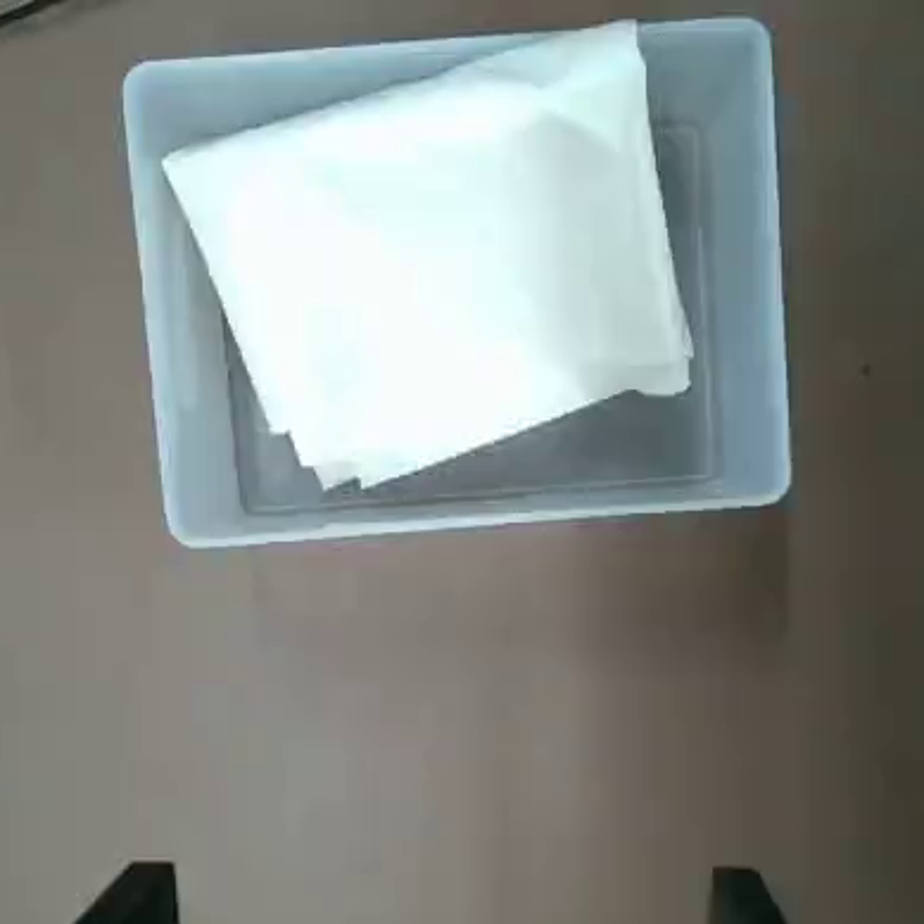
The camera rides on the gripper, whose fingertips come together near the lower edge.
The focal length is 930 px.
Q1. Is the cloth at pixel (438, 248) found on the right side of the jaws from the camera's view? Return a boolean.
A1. false

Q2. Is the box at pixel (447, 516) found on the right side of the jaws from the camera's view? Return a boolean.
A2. false

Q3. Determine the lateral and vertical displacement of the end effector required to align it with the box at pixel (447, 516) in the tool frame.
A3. left 2.5 cm, up 4.3 cm

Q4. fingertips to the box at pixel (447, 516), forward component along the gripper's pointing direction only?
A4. 35.0 cm

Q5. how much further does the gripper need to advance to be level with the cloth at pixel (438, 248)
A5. 34.6 cm

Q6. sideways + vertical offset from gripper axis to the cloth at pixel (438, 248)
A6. left 2.9 cm, up 18.2 cm

